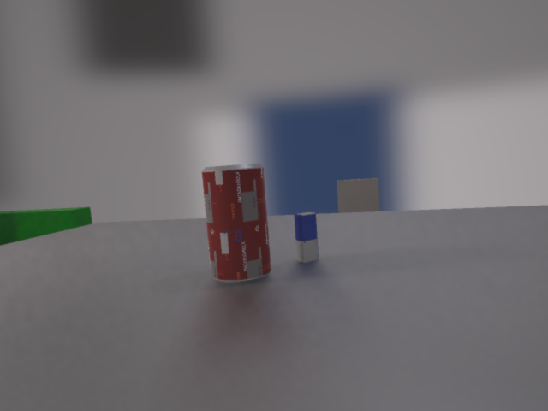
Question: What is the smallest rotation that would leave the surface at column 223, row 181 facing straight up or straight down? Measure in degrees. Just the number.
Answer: 90

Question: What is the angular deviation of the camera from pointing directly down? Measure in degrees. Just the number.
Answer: 84

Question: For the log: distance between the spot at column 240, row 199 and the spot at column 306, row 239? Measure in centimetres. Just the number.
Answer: 11

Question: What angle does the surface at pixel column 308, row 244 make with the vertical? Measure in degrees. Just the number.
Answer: 0

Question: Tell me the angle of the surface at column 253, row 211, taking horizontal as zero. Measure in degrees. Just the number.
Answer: 90

